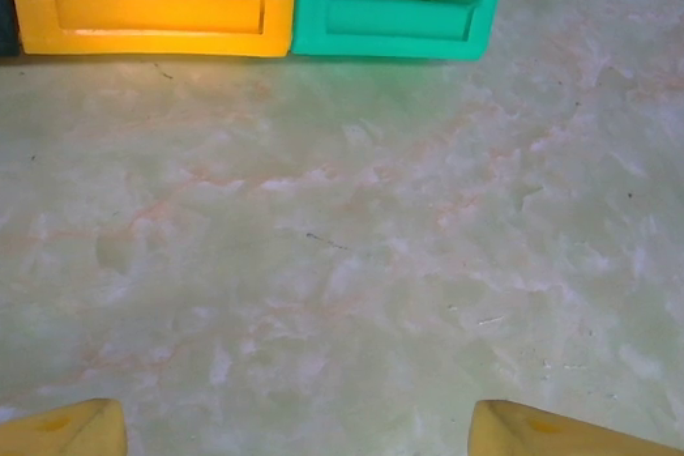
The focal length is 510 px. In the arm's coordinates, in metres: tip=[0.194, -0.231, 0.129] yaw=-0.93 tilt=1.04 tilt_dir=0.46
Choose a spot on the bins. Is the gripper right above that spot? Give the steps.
Bins: pixel (396, 0)
Spot straight below the gripper: (207, 454)
Gap right in the image ≈ 0.071 m
Gap up in the image ≈ 0.217 m
Image right, in the arm's axes = (cos(yaw), sin(yaw)) = (cos(-0.93), sin(-0.93)) = (0.598, -0.802)
Image up, in the arm's axes = (-sin(yaw), cos(yaw)) = (0.802, 0.598)
Move = gap right * image right + gap up * image up = 0.071 * (0.598, -0.802) + 0.217 * (0.802, 0.598) = (0.216, 0.073) m
Target = tip + move = (0.194, -0.231) + (0.216, 0.073) = (0.410, -0.158) m
Length of the move = sqrt(0.216^2 + 0.073^2) = 0.228 m
Lined up (within 0.02 m)? 0.228 >= 0.02, so no
